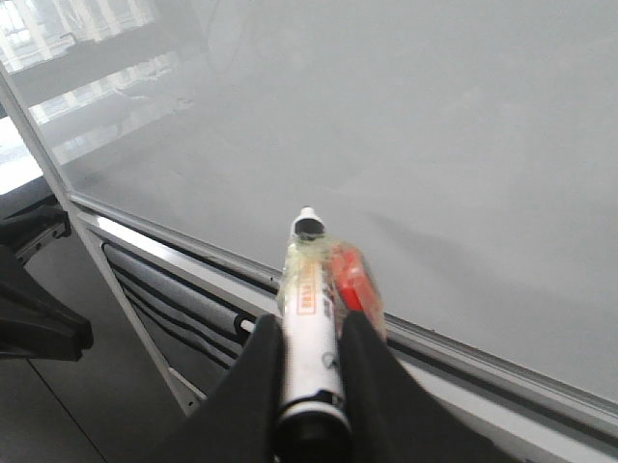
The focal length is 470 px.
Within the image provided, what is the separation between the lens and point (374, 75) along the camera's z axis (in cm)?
21.0

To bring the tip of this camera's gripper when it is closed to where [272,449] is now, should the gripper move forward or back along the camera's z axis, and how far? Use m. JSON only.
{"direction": "back", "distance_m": 0.043}

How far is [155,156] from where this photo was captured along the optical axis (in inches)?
17.09

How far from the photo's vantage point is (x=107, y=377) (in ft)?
3.363

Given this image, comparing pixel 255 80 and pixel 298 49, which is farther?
pixel 255 80

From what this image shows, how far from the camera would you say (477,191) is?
0.205 m

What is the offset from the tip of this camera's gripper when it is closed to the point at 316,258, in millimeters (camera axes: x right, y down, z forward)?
(0, -21, 22)

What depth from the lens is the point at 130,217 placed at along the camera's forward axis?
1.958 ft

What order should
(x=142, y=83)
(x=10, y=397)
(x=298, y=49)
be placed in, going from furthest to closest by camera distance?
(x=10, y=397)
(x=142, y=83)
(x=298, y=49)

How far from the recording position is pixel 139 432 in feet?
3.666

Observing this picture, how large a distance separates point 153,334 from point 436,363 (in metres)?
0.696

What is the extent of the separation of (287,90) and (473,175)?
0.111 m

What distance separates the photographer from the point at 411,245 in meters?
0.254

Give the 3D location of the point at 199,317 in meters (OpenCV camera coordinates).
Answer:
(-0.145, 0.123, 0.604)

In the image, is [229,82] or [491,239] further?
[229,82]

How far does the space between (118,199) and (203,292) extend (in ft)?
0.526

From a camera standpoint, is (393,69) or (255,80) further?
(255,80)

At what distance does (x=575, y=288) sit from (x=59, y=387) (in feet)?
3.379

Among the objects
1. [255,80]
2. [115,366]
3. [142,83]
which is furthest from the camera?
[115,366]

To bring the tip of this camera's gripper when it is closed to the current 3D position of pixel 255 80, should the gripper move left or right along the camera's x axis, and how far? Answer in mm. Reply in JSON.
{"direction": "left", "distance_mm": 34}

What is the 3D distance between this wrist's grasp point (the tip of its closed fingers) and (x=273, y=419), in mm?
36

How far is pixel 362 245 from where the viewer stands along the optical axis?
0.285 metres

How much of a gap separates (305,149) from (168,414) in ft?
3.535

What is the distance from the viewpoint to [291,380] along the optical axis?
0.291 ft

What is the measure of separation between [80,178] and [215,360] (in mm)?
317

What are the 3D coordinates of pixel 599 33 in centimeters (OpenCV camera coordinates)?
(8.7, -5.7, 14.5)

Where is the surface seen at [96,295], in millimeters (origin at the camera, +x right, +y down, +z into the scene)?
(-438, 150, 962)
